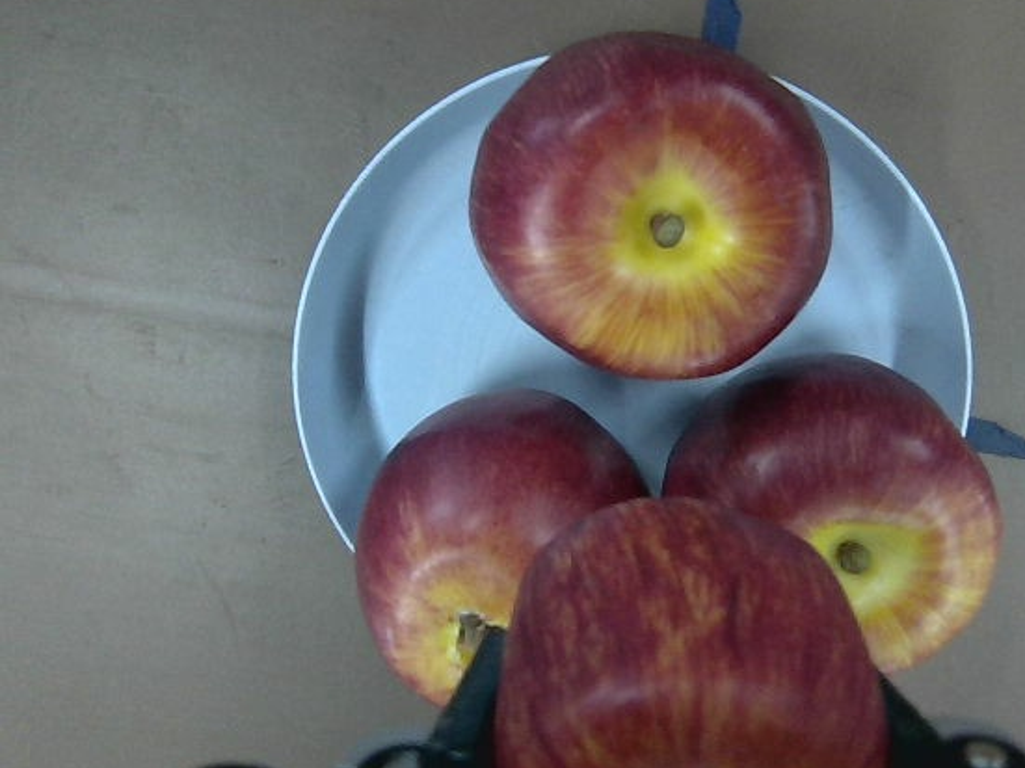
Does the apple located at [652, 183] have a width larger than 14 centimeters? no
